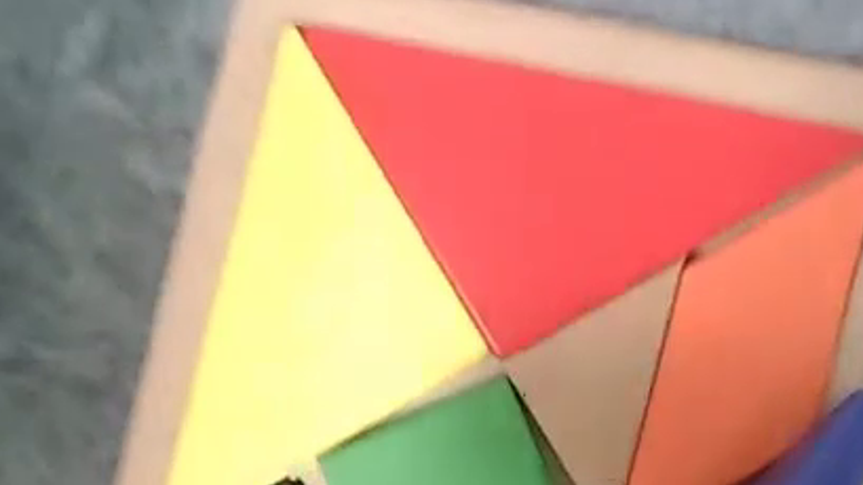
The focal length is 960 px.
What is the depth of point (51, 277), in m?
0.194
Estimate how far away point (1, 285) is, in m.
0.196
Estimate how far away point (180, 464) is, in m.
0.182
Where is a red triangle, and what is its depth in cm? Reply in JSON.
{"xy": [545, 173], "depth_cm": 16.7}
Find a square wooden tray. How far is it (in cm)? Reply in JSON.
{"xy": [587, 55], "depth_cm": 16.4}
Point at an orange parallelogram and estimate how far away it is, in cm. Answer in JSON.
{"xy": [745, 353], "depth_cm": 15.9}
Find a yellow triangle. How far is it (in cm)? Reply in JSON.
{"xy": [292, 311], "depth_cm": 17.7}
